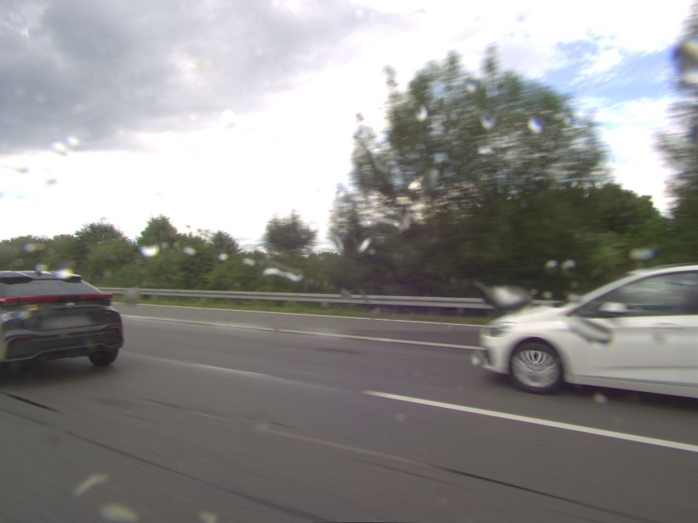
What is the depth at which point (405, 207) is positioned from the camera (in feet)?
61.9

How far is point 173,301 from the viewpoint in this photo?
22.8 m

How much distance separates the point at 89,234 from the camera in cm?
6101

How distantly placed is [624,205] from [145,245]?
2063 inches

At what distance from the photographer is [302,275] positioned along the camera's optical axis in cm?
2147

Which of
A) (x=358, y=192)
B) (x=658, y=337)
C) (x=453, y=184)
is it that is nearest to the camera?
(x=658, y=337)

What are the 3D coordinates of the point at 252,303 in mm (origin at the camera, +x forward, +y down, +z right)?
(21870, 2040, -4879)

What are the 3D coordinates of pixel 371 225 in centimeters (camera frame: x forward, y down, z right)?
(1789, -144, 96)

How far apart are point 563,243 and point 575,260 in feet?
3.71

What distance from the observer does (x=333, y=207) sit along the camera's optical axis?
18.7 meters

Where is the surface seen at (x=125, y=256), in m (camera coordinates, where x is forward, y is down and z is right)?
(52.61, -0.62, -26.85)

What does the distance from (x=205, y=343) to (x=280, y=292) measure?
1191 cm

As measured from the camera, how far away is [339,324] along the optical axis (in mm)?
12550

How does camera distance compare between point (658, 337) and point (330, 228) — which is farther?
point (330, 228)

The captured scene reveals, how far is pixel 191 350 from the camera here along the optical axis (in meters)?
8.56

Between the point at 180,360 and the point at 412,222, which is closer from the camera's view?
the point at 180,360

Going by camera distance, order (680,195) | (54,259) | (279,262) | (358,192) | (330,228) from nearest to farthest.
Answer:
1. (680,195)
2. (358,192)
3. (330,228)
4. (279,262)
5. (54,259)

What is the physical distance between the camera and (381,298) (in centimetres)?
1534

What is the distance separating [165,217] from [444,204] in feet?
182

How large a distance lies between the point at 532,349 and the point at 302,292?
16.7 m

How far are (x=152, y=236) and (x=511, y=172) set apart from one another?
46.9 meters

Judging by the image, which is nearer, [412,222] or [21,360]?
[21,360]

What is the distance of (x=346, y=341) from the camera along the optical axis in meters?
9.62
